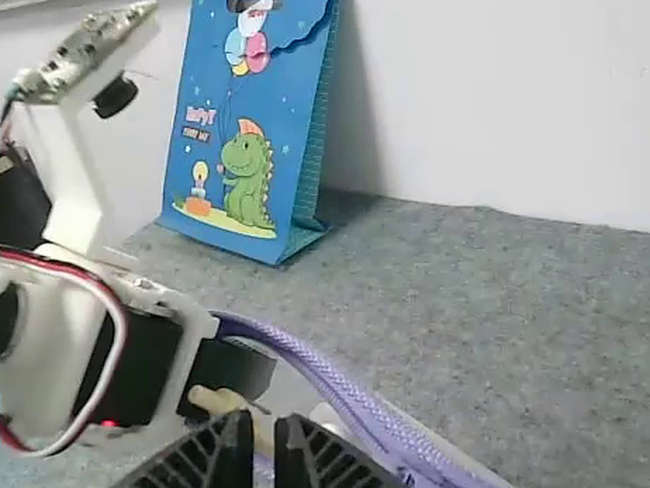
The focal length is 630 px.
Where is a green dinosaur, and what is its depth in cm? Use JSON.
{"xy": [245, 155], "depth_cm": 60.7}
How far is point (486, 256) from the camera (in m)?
0.523
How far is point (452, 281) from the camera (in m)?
0.506
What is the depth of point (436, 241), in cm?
56.0
